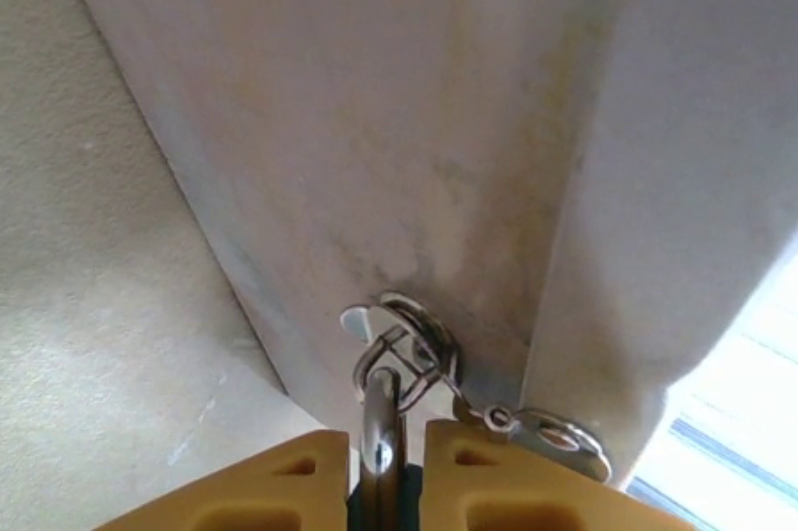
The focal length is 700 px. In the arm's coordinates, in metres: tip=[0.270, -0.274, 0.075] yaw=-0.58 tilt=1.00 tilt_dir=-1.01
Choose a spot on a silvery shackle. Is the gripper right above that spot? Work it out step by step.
Silvery shackle: at (380, 408)
Where the gripper would land: (99, 261)
Offset right in the picture ~ 0.000 m
Offset up in the picture ~ 0.013 m (as if seen from straight overhead; perspective puts the point's pixel below the landing spot)
Picture right, in the arm's axes = (cos(yaw), sin(yaw)) = (cos(-0.58), sin(-0.58)) = (0.836, -0.548)
Picture up, in the arm's axes = (-sin(yaw), cos(yaw)) = (0.548, 0.836)
Move = offset right * picture right + offset up * picture up = 0.000 * (0.836, -0.548) + 0.013 * (0.548, 0.836) = (0.007, 0.011) m
New position = tip + move = (0.270, -0.274) + (0.007, 0.011) = (0.277, -0.263) m
Distance to move = sqrt(0.007**2 + 0.011**2) = 0.013 m
Lined up (within 0.02 m)? 0.013 < 0.02, so yes
